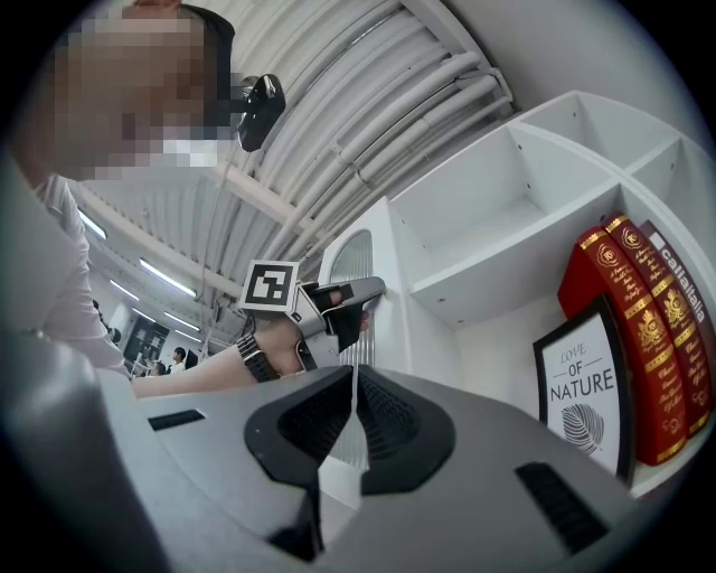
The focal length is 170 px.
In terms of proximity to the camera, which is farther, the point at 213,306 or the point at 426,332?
the point at 213,306

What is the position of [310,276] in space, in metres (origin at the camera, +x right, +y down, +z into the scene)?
(-0.465, -0.082, 1.598)

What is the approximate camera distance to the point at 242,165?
112.0 cm

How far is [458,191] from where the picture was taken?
1.317 feet

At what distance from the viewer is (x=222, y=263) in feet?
7.155

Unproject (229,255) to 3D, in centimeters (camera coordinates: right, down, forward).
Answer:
(-182.5, -42.3, 204.3)

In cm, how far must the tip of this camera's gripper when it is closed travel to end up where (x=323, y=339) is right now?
9.9

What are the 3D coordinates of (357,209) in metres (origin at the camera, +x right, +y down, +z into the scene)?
(-0.007, -0.526, 1.115)

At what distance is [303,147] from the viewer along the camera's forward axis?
1063mm

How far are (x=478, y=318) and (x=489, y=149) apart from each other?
429 millimetres

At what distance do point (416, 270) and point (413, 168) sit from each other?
2.882 feet

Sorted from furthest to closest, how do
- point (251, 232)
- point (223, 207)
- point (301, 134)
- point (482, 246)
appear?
point (251, 232)
point (223, 207)
point (301, 134)
point (482, 246)

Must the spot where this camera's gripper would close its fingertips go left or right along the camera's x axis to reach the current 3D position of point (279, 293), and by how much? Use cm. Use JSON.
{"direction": "left", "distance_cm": 8.4}

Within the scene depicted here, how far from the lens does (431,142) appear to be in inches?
28.96

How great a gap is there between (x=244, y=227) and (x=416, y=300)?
2103 mm

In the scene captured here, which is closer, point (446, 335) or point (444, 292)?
point (444, 292)

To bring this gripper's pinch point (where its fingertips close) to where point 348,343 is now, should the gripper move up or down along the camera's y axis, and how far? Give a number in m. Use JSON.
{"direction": "down", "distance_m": 0.037}

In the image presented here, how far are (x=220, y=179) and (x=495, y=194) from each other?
5.693 feet

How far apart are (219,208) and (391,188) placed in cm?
178.5

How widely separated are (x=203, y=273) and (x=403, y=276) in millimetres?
3008

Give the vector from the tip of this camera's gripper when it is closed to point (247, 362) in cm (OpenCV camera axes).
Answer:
(-11.8, 3.3, 5.5)

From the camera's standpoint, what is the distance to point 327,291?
21.3 cm

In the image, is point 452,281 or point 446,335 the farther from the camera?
point 446,335

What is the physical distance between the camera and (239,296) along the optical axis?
257.3 cm

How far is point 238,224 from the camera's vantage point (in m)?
1.636

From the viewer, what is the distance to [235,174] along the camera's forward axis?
110.0 centimetres

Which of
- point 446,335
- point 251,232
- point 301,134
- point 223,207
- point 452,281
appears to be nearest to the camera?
point 452,281
